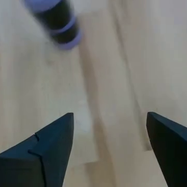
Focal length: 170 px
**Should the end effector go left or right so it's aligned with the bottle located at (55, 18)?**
Left

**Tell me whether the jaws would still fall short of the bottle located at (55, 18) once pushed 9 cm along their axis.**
No

